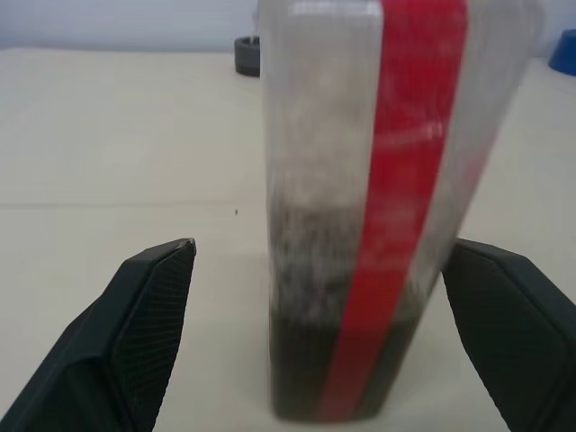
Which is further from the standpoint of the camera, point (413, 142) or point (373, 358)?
point (373, 358)

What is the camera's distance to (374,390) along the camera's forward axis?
0.106 metres

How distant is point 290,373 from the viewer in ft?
0.344

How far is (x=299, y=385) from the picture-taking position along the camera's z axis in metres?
0.106

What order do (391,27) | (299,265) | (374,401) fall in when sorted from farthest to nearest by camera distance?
1. (374,401)
2. (299,265)
3. (391,27)

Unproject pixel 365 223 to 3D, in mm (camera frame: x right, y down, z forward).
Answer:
(16, 1, 72)

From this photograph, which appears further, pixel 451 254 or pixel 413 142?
pixel 451 254

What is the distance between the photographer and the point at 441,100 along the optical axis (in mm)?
64

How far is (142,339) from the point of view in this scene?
6.5 cm

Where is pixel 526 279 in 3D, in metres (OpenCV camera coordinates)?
(0.046, 0.012, 0.068)

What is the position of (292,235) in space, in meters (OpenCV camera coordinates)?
(0.001, 0.004, 0.081)

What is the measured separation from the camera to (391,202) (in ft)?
0.236

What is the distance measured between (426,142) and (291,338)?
6.2 cm

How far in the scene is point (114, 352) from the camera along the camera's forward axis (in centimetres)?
5.7

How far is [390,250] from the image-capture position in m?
0.075

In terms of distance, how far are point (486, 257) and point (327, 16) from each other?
5.8 centimetres

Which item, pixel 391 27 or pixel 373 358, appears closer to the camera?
pixel 391 27

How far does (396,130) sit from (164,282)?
0.186 feet

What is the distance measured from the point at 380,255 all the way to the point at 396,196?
1.3 centimetres

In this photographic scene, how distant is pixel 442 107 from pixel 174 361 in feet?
0.249

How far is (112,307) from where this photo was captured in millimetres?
63

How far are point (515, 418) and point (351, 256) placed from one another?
0.141 feet

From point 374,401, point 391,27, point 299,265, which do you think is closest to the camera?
point 391,27
